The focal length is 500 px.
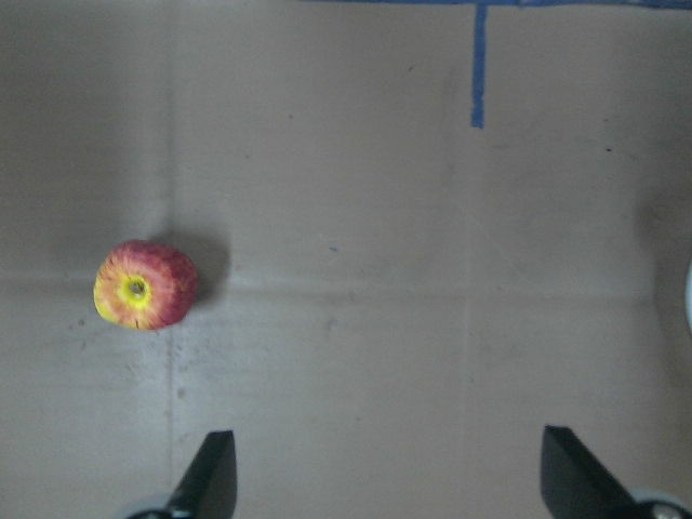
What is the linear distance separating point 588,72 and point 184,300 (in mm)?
367

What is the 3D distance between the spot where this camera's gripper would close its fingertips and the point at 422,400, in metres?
0.271

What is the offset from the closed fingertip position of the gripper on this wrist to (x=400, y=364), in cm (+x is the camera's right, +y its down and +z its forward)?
(3.2, 3.0, 25.8)

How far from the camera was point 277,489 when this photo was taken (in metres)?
0.422

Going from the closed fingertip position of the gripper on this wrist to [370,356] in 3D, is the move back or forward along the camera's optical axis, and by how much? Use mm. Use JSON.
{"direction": "forward", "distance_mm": 257}

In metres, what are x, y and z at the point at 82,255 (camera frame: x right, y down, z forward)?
(-0.219, -0.003, 0.415)

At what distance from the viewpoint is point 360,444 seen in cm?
42.1

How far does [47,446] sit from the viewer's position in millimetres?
422

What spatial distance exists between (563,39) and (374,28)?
6.05 inches

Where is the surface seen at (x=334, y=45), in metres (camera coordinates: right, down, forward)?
(-0.011, -0.173, 0.407)

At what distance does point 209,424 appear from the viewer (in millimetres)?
420

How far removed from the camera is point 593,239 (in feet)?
1.356

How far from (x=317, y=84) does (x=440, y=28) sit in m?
0.109

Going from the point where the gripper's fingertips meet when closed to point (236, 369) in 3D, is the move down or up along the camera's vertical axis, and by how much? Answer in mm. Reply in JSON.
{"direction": "down", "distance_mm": 34}

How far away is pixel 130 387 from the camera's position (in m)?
0.419

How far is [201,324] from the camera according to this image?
41.7 centimetres

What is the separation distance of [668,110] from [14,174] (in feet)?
1.767

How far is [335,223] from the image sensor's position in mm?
413

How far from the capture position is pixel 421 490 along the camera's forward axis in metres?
0.422

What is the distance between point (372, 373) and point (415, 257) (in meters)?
0.103

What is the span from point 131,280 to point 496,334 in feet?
0.946

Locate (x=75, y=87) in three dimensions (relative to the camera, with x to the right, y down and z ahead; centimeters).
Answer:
(-22.2, -14.1, 40.8)
